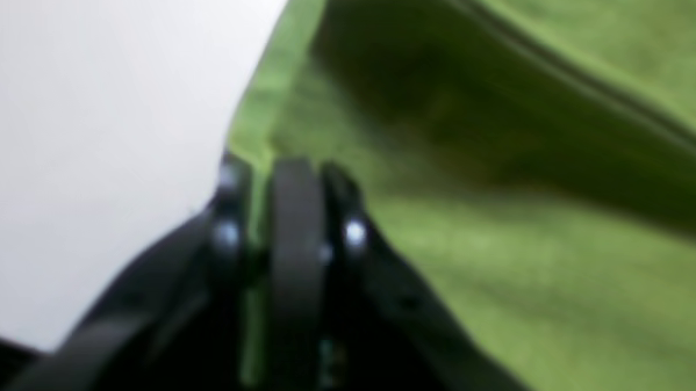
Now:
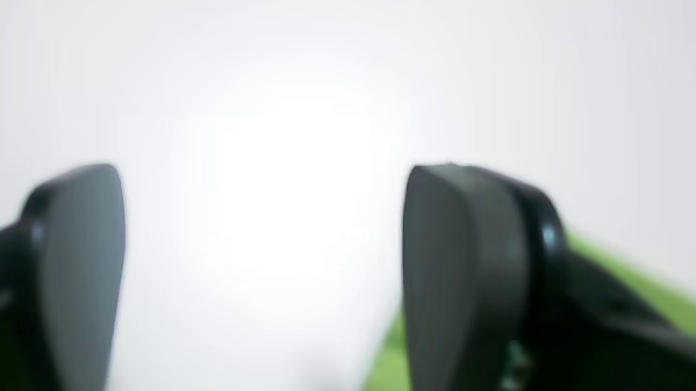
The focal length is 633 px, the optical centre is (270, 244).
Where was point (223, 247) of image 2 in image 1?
out of view
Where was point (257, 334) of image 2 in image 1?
out of view
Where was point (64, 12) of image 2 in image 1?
out of view
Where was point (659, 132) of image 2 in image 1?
out of view
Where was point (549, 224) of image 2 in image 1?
moved
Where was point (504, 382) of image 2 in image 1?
on the gripper
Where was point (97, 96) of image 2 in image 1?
out of view
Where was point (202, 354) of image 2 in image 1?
out of view
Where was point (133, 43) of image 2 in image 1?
out of view
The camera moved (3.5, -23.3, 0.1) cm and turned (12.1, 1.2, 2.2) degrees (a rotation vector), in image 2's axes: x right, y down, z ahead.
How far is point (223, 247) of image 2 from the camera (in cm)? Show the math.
In image 1: out of view, so can't triangulate
Depth ≈ 20.4 cm
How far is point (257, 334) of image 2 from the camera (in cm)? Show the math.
In image 1: out of view, so can't triangulate
Depth ≈ 19.6 cm
